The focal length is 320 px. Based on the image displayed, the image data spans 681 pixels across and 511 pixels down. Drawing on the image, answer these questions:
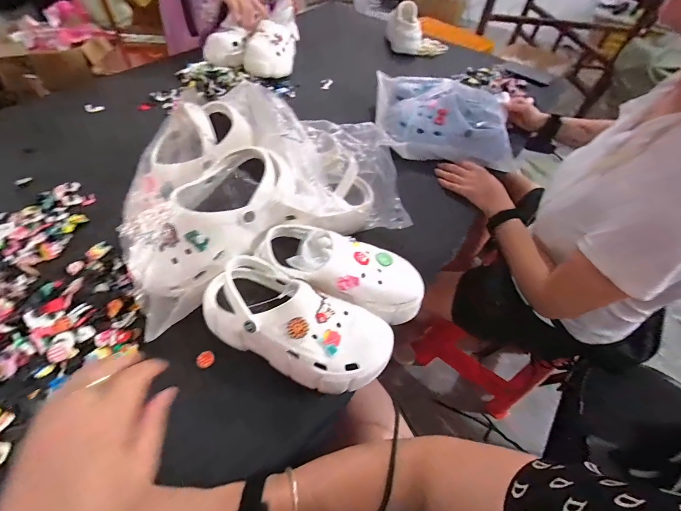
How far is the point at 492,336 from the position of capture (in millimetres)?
827

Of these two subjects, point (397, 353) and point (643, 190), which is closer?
point (643, 190)

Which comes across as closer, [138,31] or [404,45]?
[404,45]

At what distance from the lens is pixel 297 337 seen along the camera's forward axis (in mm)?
380

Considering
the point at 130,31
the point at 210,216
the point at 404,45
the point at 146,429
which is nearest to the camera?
the point at 146,429

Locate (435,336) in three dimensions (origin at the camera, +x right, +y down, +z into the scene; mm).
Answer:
(353, 301, 1206)

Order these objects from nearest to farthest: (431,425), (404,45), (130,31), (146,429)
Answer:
1. (146,429)
2. (404,45)
3. (431,425)
4. (130,31)

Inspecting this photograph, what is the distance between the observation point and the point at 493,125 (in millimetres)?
687

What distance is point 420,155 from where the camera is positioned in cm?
72.7

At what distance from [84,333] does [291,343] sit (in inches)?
11.58

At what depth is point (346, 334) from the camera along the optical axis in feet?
1.294

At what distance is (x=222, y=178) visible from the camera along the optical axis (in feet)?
1.456

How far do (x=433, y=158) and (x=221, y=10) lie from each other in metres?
0.790

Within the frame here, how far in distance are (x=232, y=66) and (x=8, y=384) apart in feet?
2.703

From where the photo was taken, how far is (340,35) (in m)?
1.045

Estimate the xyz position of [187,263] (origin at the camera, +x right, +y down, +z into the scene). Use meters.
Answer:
(-0.200, 0.010, 0.424)

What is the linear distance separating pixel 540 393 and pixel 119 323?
1324 mm

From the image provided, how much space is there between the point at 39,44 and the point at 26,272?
2.115 meters

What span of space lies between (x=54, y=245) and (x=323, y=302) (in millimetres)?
455

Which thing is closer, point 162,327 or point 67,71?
point 162,327

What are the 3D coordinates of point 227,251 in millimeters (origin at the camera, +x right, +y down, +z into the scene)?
(-151, -5, 433)

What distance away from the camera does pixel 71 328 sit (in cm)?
43.0

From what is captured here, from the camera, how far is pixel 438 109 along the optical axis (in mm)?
702
